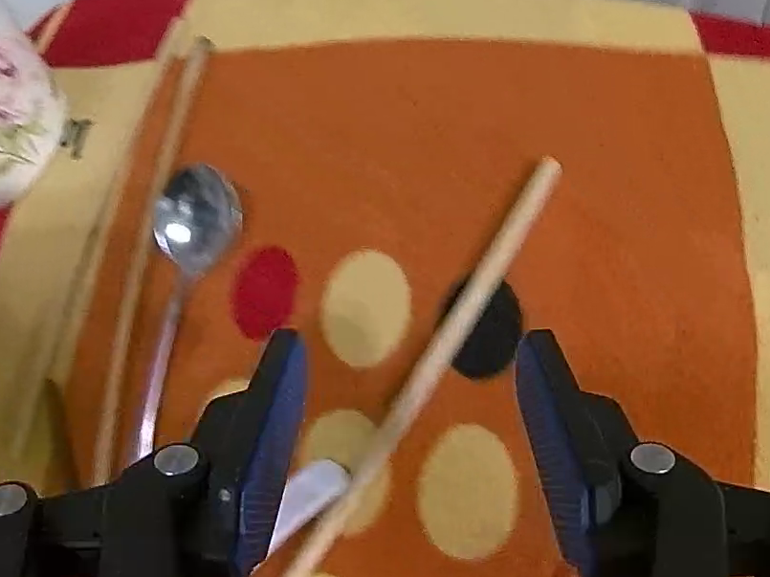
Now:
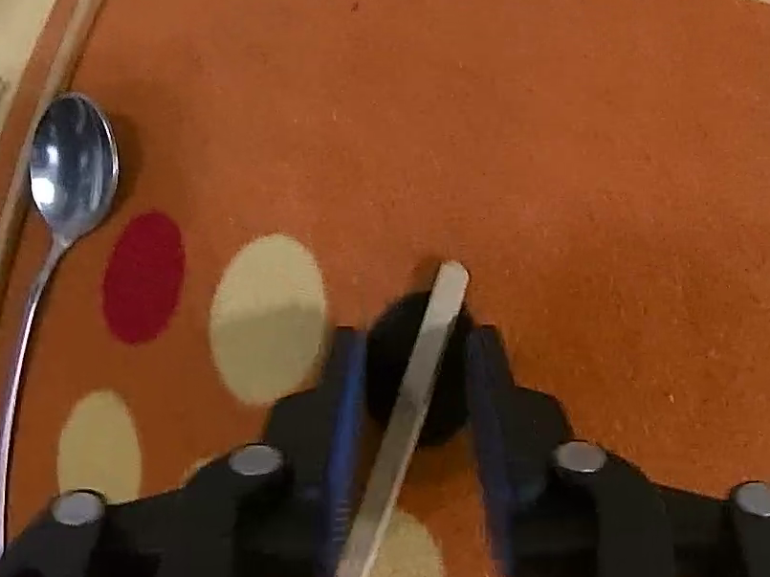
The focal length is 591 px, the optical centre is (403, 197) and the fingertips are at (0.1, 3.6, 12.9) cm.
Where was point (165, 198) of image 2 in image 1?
[275, 235]
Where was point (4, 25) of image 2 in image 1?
[101, 118]
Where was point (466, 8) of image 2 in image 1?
[487, 87]
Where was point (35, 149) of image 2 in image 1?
[166, 206]
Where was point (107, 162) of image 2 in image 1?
[231, 210]
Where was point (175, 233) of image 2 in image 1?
[287, 258]
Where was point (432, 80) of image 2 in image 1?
[469, 139]
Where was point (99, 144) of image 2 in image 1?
[223, 198]
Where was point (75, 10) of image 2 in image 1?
[174, 103]
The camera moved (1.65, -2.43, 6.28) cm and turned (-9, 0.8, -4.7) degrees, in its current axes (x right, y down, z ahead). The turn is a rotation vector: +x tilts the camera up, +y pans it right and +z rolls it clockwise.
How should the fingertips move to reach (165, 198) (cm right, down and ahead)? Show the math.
In image 1: (275, 235)
Lens distortion: too large to triangulate
Estimated depth ≈ 15.5 cm
Right of the camera ≈ -6.6 cm
Down from the camera ≈ 0.0 cm
Offset = (right, down, depth) - fingertips = (-6.6, 0.0, 15.5) - (0.1, 3.6, 12.9) = (-6.7, -3.6, 2.6) cm
Between the fingers? no
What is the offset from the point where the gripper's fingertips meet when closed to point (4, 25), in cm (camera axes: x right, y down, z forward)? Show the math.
In image 1: (101, 118)
Lens distortion: too large to triangulate
Estimated depth ≈ 20.6 cm
Right of the camera ≈ -17.4 cm
Down from the camera ≈ -7.5 cm
Offset = (right, down, depth) - fingertips = (-17.4, -7.5, 20.6) - (0.1, 3.6, 12.9) = (-17.5, -11.1, 7.7) cm
Between the fingers? no
